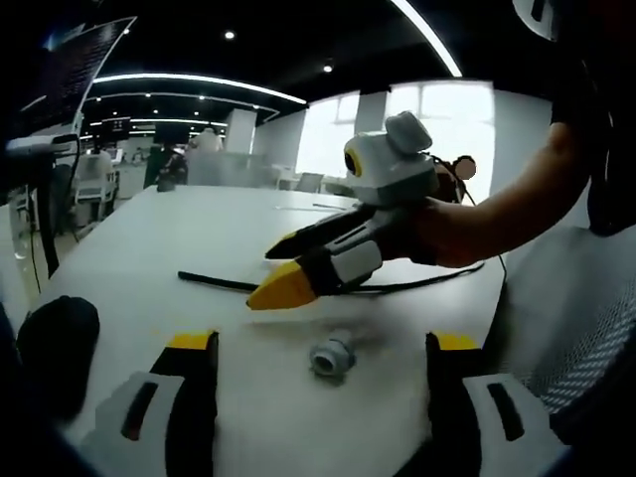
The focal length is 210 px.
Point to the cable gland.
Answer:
(333,356)

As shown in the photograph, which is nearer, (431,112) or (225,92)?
(431,112)

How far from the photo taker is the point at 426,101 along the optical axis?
228.5cm

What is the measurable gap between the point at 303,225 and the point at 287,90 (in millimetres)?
5307

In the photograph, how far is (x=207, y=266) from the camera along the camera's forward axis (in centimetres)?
21.9

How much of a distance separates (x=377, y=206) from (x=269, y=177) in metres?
1.22

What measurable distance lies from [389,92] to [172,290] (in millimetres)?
3788

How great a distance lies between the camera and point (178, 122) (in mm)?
4370

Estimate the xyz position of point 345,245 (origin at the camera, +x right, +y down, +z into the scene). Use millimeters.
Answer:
(17, 4, 147)

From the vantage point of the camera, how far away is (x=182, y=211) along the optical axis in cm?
43.6

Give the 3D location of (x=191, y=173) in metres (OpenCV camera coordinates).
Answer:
(-0.720, -0.372, 0.961)

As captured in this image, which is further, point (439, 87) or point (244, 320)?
point (439, 87)

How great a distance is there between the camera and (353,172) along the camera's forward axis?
17.6 cm

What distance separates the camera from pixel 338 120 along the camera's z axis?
3709mm

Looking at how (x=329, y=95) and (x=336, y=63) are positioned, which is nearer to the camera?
(x=336, y=63)

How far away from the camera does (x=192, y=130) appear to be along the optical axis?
4.79 metres

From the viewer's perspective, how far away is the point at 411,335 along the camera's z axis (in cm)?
16.2

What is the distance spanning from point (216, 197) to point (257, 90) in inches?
207.01
